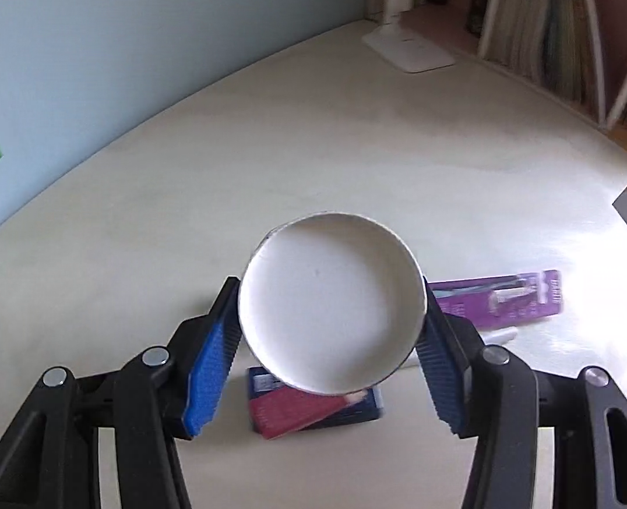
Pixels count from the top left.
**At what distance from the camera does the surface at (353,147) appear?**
394 millimeters.

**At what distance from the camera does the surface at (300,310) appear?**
100 millimeters.

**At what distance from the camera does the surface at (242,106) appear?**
442 millimeters.

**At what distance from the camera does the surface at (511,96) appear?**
452 millimeters.

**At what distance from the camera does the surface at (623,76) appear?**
364 millimeters.

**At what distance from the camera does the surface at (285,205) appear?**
350 millimeters.

